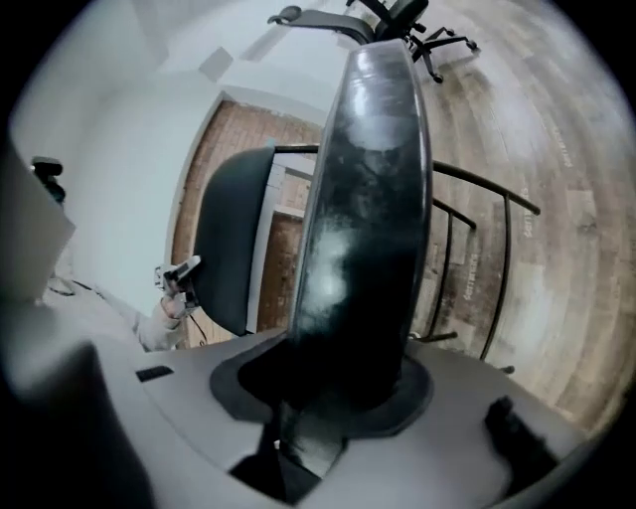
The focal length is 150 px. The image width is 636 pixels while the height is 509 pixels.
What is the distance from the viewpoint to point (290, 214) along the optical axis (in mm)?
1125

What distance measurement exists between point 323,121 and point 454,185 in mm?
1290

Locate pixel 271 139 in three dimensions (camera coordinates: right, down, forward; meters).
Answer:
(-0.435, -0.990, 1.087)

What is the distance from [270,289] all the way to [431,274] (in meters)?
1.115

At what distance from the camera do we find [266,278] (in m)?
1.172

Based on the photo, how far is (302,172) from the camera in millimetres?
437

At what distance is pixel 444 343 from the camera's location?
442 millimetres

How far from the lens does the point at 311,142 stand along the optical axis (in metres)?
1.214

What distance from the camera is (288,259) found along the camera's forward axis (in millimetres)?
1224

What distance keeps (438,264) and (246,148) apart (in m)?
1.528

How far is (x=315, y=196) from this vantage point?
3.19 inches

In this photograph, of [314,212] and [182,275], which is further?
[182,275]

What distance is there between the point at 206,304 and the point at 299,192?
3.609ft

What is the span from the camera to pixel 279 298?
1.224m

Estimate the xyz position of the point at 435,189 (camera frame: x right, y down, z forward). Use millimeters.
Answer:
(560, -317, 604)

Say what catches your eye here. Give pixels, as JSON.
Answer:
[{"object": "backrest", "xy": [229, 240]}, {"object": "glossy seat", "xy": [367, 200]}]

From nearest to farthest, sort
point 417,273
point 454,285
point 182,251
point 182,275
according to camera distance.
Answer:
1. point 417,273
2. point 182,275
3. point 454,285
4. point 182,251

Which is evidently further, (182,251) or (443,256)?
(182,251)
